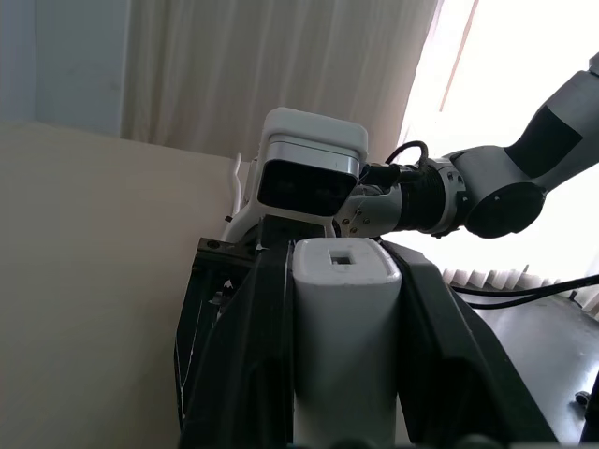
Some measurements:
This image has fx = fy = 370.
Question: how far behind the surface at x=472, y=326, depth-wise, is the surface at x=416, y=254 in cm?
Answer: 2.1 centimeters

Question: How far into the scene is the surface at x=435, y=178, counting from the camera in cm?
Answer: 28.4 centimeters

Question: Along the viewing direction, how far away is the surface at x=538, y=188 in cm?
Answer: 26.6 centimeters

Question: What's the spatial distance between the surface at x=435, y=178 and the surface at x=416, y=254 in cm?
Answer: 22.1 centimeters

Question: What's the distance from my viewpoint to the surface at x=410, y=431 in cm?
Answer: 6.7 centimeters

